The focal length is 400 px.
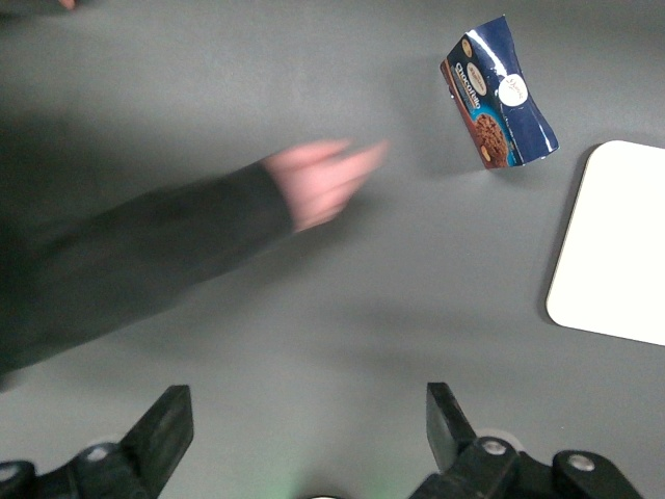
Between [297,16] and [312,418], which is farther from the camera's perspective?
[312,418]

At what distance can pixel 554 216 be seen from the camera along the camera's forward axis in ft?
1.669

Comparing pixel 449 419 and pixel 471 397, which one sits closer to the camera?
pixel 449 419

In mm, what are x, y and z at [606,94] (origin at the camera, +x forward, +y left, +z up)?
(451, -305, 181)

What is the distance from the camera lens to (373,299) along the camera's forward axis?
1.752ft

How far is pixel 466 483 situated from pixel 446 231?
1.457ft

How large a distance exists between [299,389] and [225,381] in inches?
4.15

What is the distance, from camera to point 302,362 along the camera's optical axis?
0.563 metres

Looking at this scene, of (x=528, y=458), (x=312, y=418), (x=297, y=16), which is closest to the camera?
(x=528, y=458)

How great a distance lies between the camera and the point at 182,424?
0.460 ft

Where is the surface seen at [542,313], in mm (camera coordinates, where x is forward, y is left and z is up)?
(547, -283, -80)

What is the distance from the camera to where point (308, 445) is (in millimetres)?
603

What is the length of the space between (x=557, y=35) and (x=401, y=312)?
365 mm

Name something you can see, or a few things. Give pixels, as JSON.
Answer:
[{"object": "tray", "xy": [618, 250]}, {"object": "box", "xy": [498, 92]}]

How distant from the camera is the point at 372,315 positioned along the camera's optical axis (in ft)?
1.774

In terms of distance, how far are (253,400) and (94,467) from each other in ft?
1.679

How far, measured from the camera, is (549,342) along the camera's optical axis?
55.6 cm

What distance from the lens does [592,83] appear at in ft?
1.464
